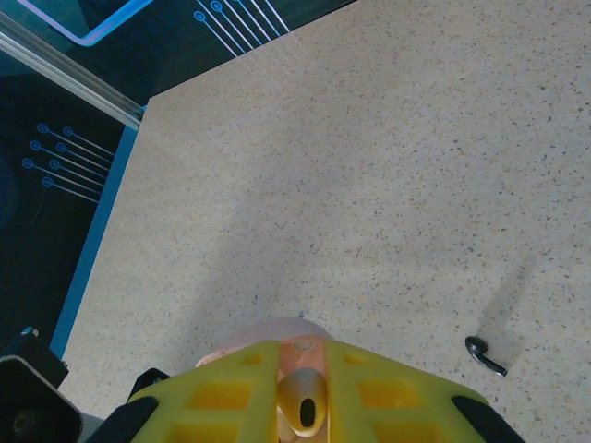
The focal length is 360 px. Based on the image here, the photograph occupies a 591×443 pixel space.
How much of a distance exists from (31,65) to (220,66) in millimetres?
351

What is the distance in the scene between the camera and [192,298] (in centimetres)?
45.8

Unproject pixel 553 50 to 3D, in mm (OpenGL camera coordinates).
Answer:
(223, 152, -311)

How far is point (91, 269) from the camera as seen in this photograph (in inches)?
25.02

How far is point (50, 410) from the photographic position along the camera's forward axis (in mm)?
117

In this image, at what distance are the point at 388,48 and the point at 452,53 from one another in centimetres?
8.3

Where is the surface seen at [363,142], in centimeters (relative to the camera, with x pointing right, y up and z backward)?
(7.2, 9.0, -39.3)

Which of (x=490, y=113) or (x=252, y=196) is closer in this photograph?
(x=490, y=113)

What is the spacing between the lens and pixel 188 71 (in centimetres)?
67.2

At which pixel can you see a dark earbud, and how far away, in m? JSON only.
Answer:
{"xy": [476, 347], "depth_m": 0.253}

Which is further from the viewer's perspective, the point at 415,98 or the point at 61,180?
the point at 61,180

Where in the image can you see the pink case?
[278, 333]

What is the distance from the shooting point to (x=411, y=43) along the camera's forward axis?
40.5 centimetres

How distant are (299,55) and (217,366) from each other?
0.52m

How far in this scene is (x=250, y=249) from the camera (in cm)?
43.1

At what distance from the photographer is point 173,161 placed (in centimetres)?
60.8

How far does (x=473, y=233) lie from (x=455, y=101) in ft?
0.45

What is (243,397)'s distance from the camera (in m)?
0.07

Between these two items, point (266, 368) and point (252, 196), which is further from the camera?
point (252, 196)
